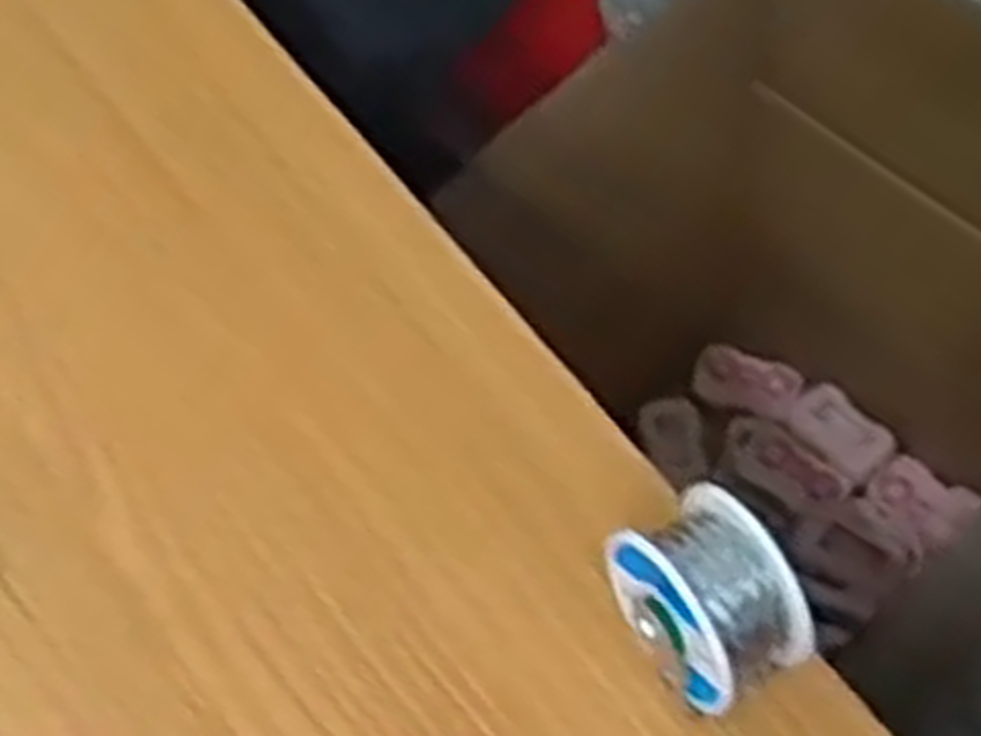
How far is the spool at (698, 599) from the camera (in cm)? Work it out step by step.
Opposite edges: (682, 491), (794, 667)
Physical size ≈ 5.6 cm
Size in pixels = √((794 - 682)² + (667 - 491)²) = 209 px
Focal length ≈ 1600 px
Distance from the camera = focal length × physical size / size in pixels = 1600 × 5.6 / 209 = 42.9 cm
